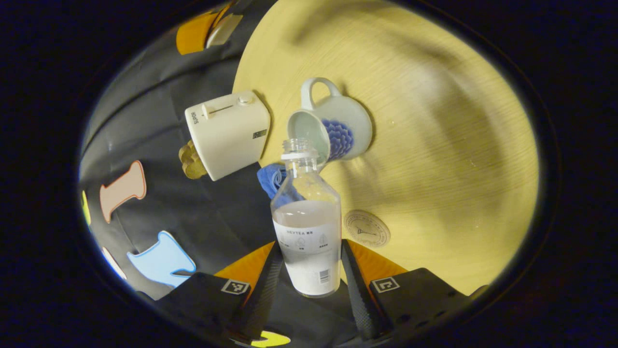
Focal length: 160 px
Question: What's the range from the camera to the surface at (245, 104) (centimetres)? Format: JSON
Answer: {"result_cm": 29.6}

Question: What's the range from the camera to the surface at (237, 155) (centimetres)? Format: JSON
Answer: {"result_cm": 33.9}

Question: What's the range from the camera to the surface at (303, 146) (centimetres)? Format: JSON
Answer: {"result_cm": 12.0}

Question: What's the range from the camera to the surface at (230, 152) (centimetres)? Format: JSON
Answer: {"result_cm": 31.3}

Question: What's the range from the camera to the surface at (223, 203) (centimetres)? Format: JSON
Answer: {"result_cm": 39.7}

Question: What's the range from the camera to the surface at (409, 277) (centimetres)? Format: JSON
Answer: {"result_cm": 6.1}

